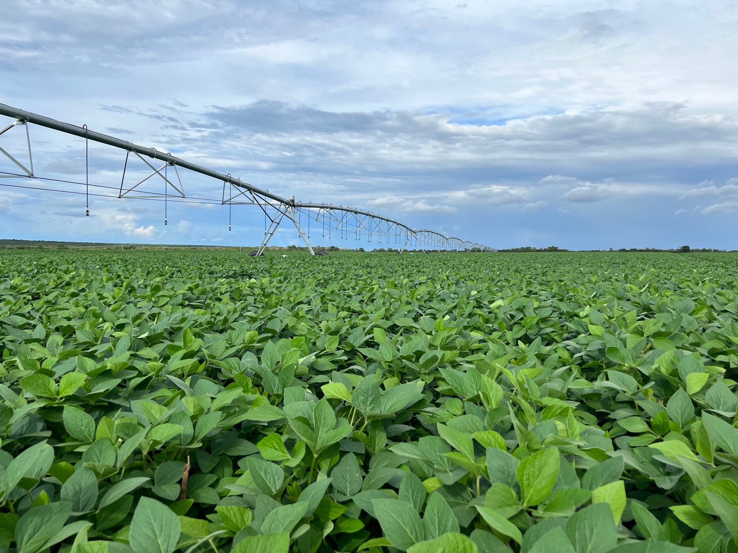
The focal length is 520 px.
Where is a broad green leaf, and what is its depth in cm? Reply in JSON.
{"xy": [538, 476], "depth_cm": 78.3}
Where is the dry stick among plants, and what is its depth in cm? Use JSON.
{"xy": [185, 479], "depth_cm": 98.3}
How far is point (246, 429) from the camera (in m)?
1.133
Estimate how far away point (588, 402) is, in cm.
140.5
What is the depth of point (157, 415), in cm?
104.6
